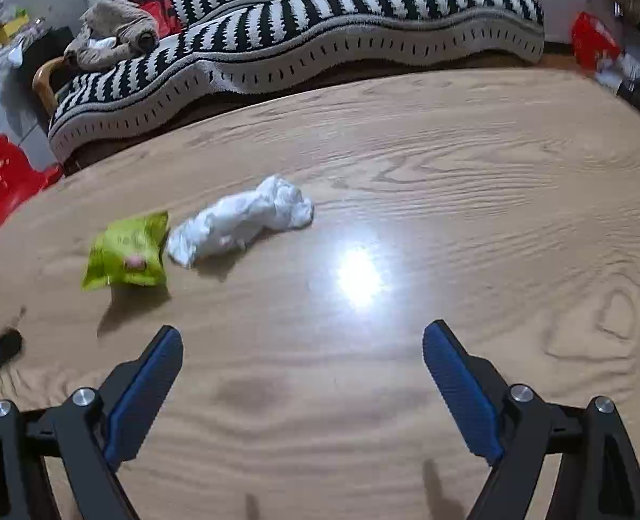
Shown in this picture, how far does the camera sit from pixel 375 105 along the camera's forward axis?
35.6cm

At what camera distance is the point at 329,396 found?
179mm

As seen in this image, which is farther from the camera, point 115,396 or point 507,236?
point 507,236

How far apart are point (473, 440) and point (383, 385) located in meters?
0.11

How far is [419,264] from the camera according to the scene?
22.0 centimetres

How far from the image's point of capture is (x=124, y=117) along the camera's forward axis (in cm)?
75.6

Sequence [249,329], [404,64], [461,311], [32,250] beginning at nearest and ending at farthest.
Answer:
[461,311]
[249,329]
[32,250]
[404,64]

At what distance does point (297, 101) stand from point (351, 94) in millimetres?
72

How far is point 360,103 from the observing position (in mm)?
365

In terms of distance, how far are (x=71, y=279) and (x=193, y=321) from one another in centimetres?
18.5

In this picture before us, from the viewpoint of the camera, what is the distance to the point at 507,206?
9.19 inches

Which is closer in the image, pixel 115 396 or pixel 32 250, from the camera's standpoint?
pixel 115 396

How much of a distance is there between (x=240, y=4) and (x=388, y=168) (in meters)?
1.14

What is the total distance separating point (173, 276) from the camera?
0.26 metres

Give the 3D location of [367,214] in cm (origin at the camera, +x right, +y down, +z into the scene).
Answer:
(3.8, -3.6, 25.6)

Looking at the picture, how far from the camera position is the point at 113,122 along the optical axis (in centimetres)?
76.0

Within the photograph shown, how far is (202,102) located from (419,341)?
0.83 meters

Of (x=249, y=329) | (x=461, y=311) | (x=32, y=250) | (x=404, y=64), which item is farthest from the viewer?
(x=404, y=64)

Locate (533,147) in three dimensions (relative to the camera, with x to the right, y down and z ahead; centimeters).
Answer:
(21.9, -11.0, 26.9)

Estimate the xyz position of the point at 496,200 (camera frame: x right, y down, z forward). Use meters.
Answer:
(0.145, -0.046, 0.239)

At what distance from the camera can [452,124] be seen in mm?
309

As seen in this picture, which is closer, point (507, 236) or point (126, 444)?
point (126, 444)

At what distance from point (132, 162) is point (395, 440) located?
1.495 feet
